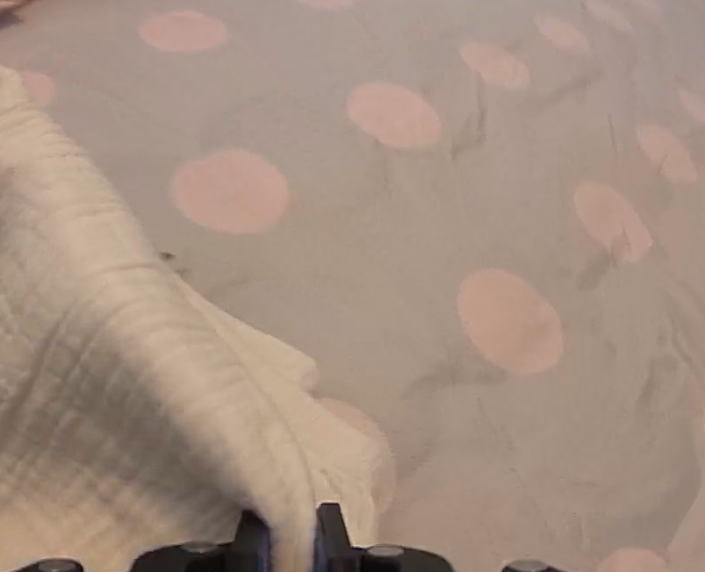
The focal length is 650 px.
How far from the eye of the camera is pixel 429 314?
37.5 cm

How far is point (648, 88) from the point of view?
0.638 meters

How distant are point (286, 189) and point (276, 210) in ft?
0.067

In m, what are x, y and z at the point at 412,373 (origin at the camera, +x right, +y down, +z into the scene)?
(0.032, 0.046, 0.347)

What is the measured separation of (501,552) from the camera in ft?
0.967

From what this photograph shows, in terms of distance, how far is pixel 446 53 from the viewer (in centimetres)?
56.5

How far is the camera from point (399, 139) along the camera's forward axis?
468mm

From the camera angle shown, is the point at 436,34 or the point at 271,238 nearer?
the point at 271,238

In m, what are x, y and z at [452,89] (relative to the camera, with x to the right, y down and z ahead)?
(0.084, -0.165, 0.529)

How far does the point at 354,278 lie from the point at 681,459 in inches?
8.91

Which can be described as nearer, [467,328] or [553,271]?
[467,328]

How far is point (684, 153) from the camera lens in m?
0.573

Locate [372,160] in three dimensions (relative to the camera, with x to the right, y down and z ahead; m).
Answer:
(0.014, -0.086, 0.446)

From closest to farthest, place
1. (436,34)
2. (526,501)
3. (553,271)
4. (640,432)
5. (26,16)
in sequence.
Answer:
(526,501)
(640,432)
(553,271)
(26,16)
(436,34)

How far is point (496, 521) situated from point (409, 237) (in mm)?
182

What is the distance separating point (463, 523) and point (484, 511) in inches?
0.53

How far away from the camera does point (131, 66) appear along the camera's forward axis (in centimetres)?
45.6

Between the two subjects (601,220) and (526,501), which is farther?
(601,220)

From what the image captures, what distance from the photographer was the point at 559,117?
54.7 cm

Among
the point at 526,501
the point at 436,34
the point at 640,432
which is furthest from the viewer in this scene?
the point at 436,34

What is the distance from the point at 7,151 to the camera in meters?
0.172

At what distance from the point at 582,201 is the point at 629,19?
1.438ft

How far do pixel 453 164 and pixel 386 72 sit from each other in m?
0.112
